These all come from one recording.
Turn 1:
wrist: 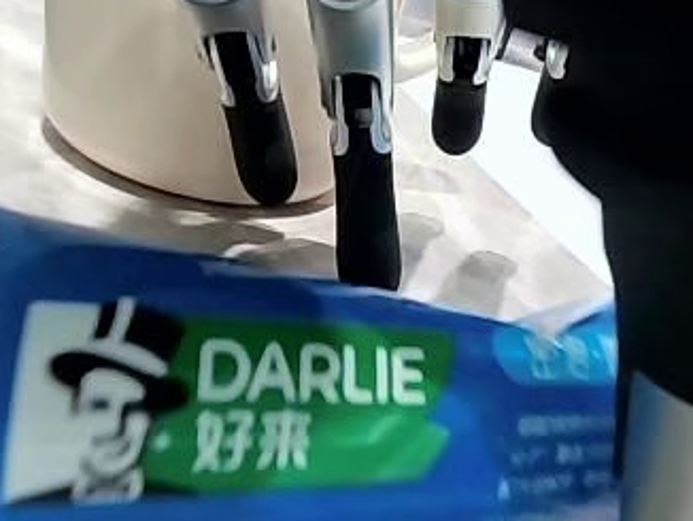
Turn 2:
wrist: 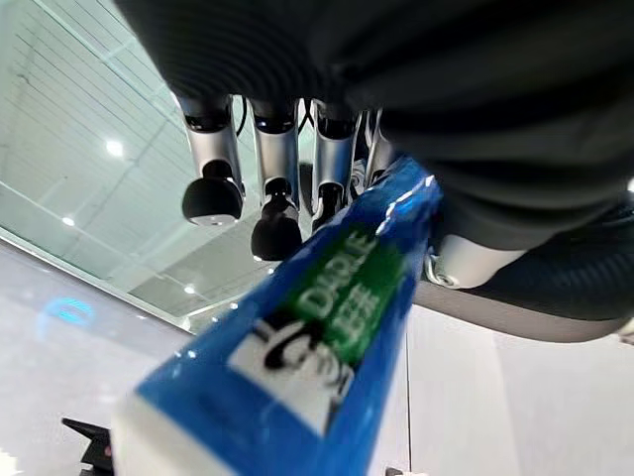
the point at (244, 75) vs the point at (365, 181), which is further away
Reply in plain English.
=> Comparing the point at (244, 75) with the point at (365, 181), the object at greater depth is the point at (365, 181).
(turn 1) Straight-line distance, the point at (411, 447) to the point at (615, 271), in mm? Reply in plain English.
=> Straight-line distance, the point at (411, 447) to the point at (615, 271): 48 millimeters.
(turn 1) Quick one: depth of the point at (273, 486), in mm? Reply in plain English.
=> Relative to the camera, the point at (273, 486) sits at a depth of 94 millimeters.
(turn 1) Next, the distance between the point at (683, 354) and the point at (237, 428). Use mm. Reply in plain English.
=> Straight-line distance, the point at (683, 354) to the point at (237, 428): 59 millimeters.
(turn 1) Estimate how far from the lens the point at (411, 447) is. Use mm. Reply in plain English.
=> The range from the camera to the point at (411, 447) is 102 millimeters.
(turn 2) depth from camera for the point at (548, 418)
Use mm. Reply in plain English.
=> Measured from the camera, the point at (548, 418) is 878 millimeters away.
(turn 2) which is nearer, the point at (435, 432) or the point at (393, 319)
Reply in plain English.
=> Of the point at (435, 432) and the point at (393, 319), the shallower in depth is the point at (393, 319).
